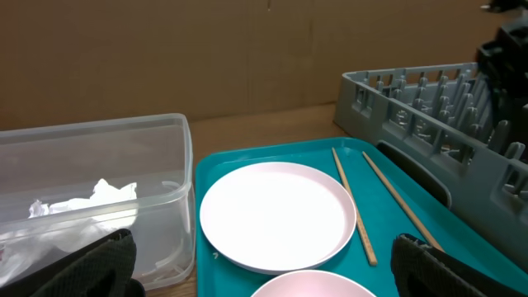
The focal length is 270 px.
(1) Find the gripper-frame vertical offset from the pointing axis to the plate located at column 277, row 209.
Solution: 14.9 cm down.
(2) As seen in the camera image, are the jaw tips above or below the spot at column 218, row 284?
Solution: Above.
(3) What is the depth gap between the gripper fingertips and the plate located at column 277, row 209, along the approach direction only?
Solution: About 20.4 cm.
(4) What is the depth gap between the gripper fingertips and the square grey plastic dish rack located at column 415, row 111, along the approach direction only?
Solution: About 29.5 cm.
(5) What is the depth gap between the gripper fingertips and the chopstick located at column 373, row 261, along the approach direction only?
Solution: About 12.7 cm.
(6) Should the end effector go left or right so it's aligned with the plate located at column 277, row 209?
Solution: Right.
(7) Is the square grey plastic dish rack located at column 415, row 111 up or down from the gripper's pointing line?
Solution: Down.
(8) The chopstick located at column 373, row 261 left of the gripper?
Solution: No.
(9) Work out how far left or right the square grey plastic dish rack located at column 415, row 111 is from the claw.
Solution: 21.5 cm to the right.
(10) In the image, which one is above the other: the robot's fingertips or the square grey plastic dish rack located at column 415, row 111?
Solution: The square grey plastic dish rack located at column 415, row 111.
